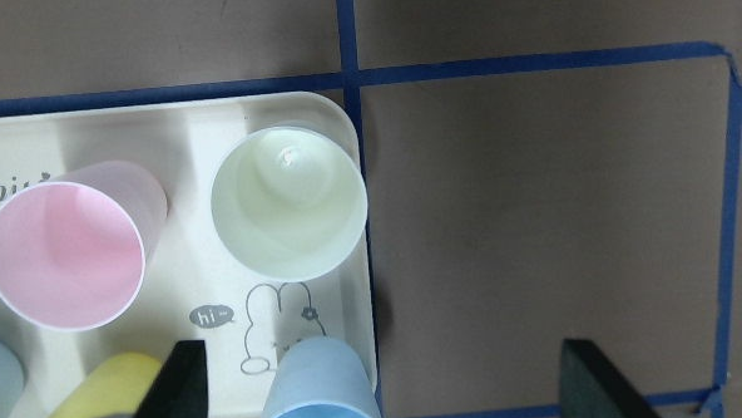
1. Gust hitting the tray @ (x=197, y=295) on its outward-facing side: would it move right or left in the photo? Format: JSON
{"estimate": "right"}
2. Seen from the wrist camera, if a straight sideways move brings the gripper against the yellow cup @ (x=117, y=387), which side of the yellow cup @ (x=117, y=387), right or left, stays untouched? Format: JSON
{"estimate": "left"}
